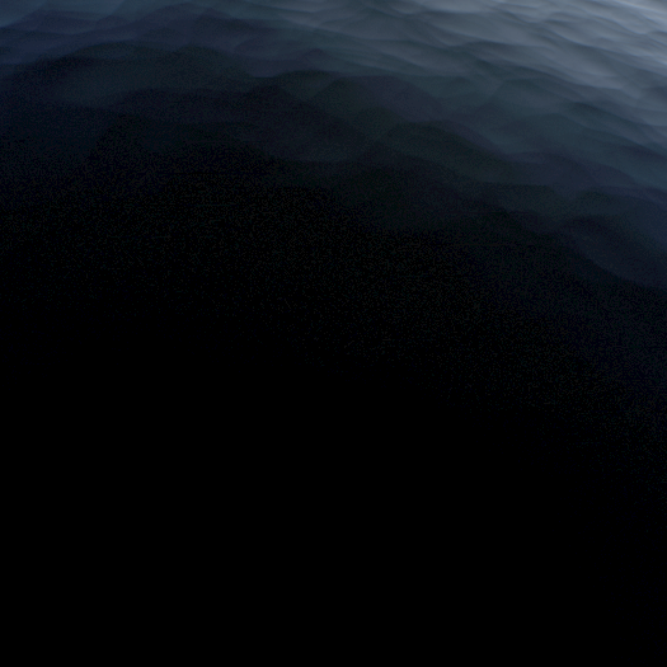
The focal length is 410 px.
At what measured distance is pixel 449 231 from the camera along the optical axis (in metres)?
13.4

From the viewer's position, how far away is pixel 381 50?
63.4 ft

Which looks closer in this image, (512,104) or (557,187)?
(557,187)

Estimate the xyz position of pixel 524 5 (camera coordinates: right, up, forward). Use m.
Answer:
(12.89, 22.29, 26.04)

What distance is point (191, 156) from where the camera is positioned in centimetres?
1305

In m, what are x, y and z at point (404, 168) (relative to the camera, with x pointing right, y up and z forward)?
(2.64, 6.22, 14.72)

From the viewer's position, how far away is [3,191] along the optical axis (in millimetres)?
11088

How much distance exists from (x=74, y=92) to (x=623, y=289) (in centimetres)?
2006

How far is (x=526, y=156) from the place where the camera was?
1653 cm

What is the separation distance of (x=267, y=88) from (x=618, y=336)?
1552cm

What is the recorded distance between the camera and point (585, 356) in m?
11.7

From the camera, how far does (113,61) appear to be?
15.1 metres

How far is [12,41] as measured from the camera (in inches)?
576

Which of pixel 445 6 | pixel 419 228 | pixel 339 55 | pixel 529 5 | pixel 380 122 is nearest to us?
pixel 419 228

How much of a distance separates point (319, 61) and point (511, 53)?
11.7 meters

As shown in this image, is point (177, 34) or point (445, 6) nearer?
point (177, 34)

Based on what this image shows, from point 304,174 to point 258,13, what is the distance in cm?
1224

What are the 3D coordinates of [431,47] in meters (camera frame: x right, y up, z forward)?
(5.14, 15.12, 20.36)

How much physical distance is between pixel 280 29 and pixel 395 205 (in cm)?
1242

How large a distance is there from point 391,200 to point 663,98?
20304mm

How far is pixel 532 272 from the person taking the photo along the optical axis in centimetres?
1308

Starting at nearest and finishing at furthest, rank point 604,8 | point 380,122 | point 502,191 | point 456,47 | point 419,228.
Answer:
point 419,228 < point 502,191 < point 380,122 < point 456,47 < point 604,8

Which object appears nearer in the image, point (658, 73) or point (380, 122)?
point (380, 122)
